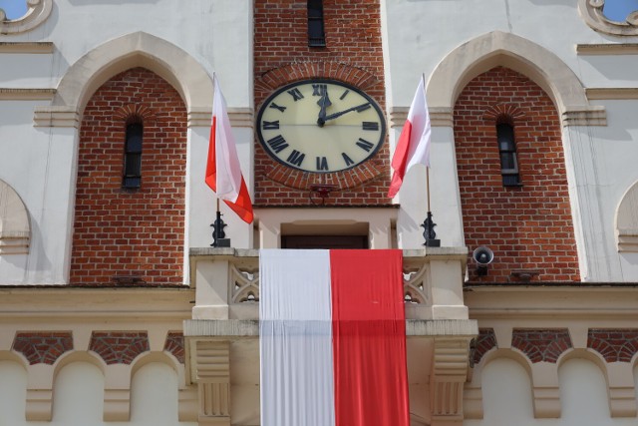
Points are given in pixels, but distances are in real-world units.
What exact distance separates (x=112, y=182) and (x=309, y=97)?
257 centimetres

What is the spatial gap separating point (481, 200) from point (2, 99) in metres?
5.75

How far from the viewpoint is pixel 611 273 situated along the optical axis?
15.7 metres

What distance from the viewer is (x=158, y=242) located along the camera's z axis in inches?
628

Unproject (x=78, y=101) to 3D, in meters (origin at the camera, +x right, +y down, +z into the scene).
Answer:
(-2.84, -1.32, 16.70)

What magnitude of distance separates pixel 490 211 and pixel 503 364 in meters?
2.03

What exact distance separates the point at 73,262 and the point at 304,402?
3.51 m

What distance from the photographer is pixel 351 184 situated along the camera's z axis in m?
16.3

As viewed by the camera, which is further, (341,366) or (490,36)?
(490,36)

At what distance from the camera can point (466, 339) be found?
14.2m

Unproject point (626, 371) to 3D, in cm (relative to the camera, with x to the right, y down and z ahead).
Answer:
(324, 167, 1492)

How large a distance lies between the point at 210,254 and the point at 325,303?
1.27m

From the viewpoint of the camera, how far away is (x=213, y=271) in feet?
47.1

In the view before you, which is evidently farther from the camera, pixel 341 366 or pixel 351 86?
pixel 351 86

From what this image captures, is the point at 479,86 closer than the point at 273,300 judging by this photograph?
No

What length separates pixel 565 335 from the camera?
1511cm

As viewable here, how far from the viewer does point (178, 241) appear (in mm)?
15953

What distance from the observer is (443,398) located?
14.5 m

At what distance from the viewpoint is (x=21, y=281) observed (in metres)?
15.4

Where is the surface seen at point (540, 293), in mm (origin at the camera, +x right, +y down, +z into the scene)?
(2372, 863, 15148)

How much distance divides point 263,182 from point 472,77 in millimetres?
2941
